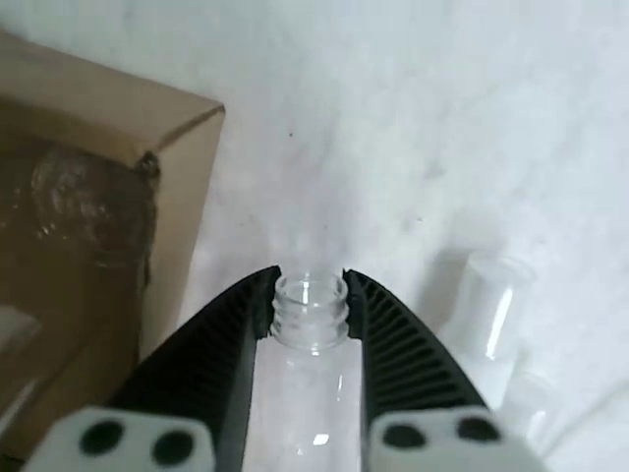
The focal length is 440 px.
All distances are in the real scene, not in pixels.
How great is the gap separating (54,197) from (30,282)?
29 mm

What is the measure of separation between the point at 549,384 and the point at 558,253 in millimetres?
48

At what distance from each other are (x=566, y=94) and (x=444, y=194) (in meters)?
0.041

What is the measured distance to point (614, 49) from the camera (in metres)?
0.116

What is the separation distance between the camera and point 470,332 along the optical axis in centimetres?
14.0

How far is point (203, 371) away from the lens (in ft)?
0.308

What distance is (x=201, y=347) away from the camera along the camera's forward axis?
10.1cm

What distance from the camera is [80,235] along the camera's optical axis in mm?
131

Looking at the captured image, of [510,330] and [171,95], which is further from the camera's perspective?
[510,330]

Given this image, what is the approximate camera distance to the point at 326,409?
16.5cm

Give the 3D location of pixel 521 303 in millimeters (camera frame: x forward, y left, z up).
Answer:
(136, -61, -21)

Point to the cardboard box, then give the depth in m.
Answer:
[182,186], 0.094 m

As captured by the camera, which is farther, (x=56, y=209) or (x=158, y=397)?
(x=56, y=209)

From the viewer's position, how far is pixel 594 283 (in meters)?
0.138

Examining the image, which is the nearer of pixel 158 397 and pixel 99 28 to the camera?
pixel 158 397

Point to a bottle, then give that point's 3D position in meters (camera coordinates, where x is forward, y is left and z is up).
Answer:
[310,321], at (0.129, 0.004, -0.025)

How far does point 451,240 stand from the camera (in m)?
0.135

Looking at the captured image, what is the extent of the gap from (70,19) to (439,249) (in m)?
0.120

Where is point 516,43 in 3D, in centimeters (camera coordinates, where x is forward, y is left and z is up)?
(11.6, -5.0, 5.0)
